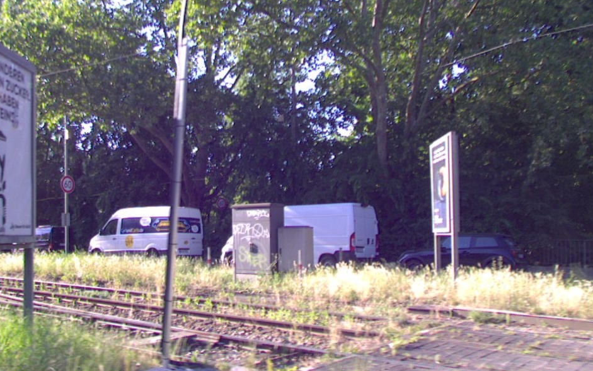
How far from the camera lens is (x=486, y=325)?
10190 mm

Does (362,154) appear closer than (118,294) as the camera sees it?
No

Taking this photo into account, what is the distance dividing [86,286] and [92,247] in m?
1.85

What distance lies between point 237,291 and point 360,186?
13.8 metres

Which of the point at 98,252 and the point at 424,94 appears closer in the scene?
the point at 98,252

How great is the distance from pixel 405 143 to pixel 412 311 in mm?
16599

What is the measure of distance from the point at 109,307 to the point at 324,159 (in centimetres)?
1846

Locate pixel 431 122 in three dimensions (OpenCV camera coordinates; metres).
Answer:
(5.75, -2.63, 28.10)

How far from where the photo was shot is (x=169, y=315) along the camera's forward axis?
11.6 metres

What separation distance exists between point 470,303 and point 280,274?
527 centimetres

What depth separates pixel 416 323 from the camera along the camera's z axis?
34.3 feet

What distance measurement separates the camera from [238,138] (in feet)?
101

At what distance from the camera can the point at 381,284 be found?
12636 millimetres

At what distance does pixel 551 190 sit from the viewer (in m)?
25.1

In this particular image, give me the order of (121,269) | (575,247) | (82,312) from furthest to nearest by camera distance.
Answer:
(575,247) > (121,269) > (82,312)

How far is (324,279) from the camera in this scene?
13753 mm

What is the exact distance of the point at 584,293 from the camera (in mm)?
10602

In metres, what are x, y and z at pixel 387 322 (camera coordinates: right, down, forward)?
(1.51, 2.25, 10.79)

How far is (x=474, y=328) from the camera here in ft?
32.7

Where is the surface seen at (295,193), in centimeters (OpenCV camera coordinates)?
(-8, 40, 3092)

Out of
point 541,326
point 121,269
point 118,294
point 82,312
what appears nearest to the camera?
point 541,326

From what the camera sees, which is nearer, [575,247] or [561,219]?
[561,219]

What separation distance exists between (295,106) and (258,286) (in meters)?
17.7
